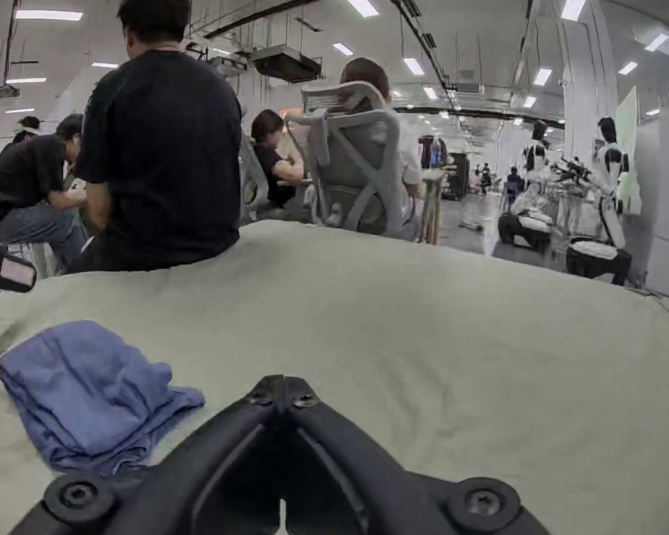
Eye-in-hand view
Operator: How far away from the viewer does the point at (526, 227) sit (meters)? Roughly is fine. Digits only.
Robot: 3.03
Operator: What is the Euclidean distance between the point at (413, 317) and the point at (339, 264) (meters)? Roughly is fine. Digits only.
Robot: 0.29
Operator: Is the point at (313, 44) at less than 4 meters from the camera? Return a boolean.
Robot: False
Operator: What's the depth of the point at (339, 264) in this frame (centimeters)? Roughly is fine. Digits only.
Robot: 73
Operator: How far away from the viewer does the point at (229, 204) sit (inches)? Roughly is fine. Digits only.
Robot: 29
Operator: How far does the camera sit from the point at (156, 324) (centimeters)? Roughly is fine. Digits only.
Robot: 40
